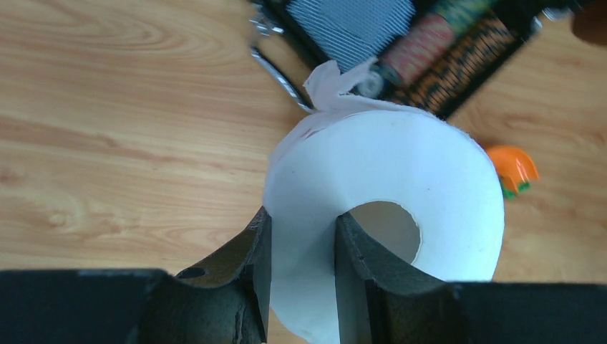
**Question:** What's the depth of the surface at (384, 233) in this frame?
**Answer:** 0.138 meters

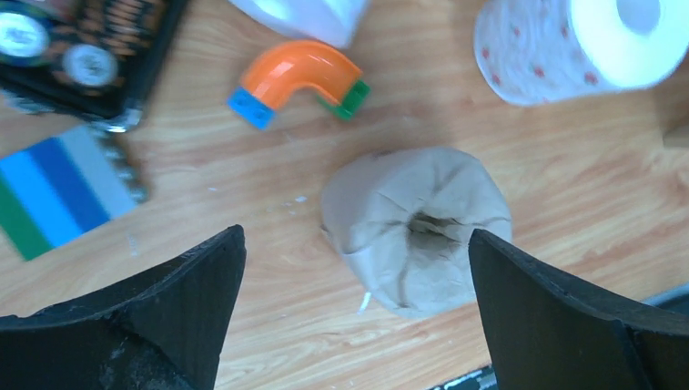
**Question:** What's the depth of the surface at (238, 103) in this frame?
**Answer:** 0.293 meters

